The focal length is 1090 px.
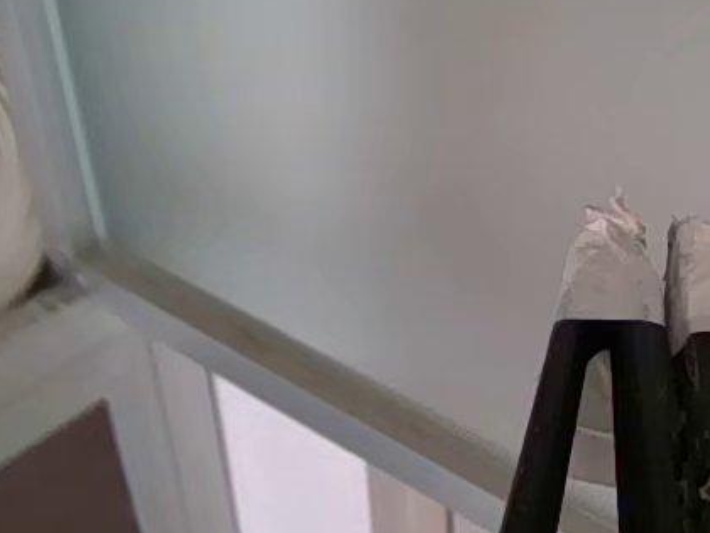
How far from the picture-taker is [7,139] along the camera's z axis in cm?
59.5

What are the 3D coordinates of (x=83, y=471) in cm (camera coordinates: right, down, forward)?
(-15.4, 12.0, 67.7)

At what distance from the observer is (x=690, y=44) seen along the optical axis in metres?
0.340

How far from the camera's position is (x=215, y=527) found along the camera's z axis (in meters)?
0.768

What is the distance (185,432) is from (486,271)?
316 mm

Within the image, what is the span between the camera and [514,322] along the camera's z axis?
45.9 centimetres

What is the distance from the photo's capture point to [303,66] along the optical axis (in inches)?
18.71

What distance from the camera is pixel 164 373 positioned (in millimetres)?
680

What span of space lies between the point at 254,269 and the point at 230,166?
0.187 feet

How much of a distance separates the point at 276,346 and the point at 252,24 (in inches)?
6.94

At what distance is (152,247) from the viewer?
2.044 ft

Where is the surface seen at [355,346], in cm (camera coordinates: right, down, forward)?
(0.2, 3.9, 54.1)

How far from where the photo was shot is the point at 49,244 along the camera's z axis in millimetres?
627

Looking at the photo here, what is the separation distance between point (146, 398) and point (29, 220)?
0.428 ft

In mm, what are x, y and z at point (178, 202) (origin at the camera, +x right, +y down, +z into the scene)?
(-86, -32, 585)

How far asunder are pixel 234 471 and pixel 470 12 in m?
0.432

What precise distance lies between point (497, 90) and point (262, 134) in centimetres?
14.4

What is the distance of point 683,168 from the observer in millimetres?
362
